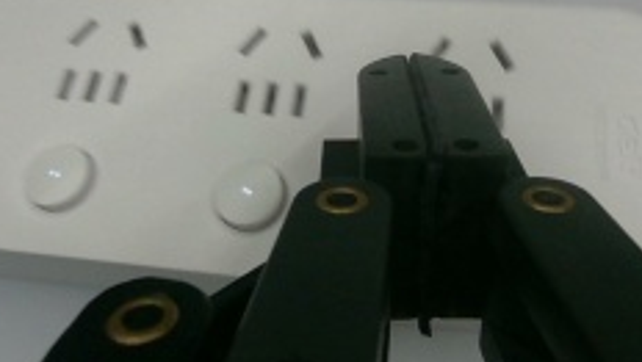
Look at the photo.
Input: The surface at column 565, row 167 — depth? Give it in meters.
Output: 0.119 m or so.
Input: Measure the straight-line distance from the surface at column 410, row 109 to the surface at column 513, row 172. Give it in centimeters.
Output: ~1.9 cm
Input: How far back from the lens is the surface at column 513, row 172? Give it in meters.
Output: Around 0.086 m.
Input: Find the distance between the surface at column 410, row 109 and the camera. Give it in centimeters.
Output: Looks like 9.5 cm.
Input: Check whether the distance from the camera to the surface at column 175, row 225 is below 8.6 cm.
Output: No
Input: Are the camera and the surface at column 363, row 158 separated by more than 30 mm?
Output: Yes
